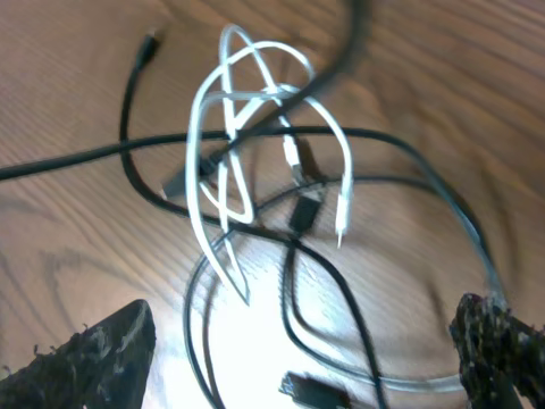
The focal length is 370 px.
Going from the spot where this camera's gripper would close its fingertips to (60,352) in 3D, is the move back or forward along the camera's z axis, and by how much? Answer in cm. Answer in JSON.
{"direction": "back", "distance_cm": 2.5}

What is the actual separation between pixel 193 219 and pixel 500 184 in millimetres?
194

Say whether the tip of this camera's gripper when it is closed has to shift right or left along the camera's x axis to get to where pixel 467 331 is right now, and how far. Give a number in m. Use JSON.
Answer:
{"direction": "right", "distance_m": 0.043}

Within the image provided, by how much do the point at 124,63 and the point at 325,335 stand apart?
0.248 m

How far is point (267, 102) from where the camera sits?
0.816 feet

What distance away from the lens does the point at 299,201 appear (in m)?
0.238

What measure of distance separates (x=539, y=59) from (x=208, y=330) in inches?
10.36

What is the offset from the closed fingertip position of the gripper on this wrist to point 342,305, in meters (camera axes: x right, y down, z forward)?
(0.038, 0.028, 0.132)

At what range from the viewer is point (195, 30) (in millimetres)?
270

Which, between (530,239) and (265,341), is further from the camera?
(265,341)

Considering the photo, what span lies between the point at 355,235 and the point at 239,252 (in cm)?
7.9

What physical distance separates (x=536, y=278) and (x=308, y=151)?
0.150 m

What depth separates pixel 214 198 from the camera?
0.259 m

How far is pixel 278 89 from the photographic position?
0.806 feet

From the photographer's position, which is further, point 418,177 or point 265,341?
point 265,341

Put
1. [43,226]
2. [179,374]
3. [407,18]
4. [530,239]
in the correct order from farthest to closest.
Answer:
[43,226] > [179,374] > [407,18] > [530,239]

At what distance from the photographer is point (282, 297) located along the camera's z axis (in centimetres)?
23.9

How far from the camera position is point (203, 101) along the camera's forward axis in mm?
263

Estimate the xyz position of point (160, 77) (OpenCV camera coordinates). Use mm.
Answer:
(-82, -94, 278)

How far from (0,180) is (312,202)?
0.896 feet

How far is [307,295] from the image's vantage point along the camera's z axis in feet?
0.768

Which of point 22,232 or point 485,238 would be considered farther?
point 22,232

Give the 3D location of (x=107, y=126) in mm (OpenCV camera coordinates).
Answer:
(-127, -60, 292)

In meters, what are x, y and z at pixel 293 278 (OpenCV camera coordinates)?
(0.014, 0.048, 0.237)

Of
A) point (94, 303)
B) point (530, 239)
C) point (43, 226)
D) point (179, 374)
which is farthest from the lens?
point (43, 226)

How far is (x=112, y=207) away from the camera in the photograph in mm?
287

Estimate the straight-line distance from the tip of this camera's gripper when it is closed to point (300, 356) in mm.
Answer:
153
